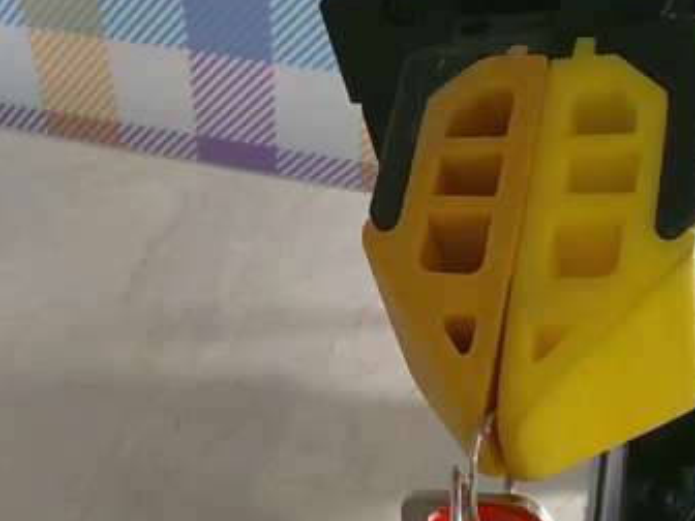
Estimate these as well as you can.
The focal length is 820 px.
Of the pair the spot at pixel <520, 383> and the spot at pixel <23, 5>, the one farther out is the spot at pixel <23, 5>.
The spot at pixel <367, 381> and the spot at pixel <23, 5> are 57.0 centimeters apart.
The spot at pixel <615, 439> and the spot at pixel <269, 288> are 51.0 centimeters apart.
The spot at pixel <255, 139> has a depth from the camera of 84.6 centimeters.
